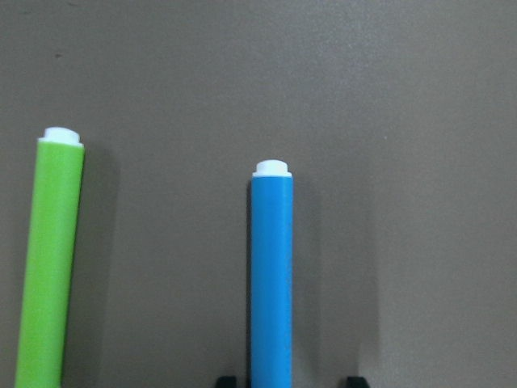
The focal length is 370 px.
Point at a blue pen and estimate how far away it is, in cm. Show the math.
Position in the image: (271, 181)
Edge pixels: (251, 274), (291, 274)
Span in pixels = 291 − 251 = 40 px
True span ≈ 1.5 cm
Depth = focal length × true span / span in pixels = 370 × 1.5 / 40 = 13.9 cm
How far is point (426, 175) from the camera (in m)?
0.154
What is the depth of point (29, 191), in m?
0.146
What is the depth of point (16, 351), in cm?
14.4
